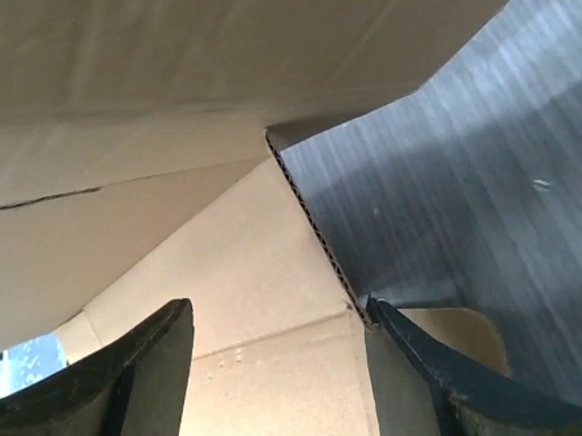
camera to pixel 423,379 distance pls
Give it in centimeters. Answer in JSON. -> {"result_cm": 8.5}
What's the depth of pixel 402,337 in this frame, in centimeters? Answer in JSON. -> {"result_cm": 10.8}
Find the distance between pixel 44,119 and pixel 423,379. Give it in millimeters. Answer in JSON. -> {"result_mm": 73}
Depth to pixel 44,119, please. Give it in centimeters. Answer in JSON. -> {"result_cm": 7.9}
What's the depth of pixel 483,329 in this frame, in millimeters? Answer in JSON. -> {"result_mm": 140}
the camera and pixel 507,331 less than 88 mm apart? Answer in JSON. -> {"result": false}
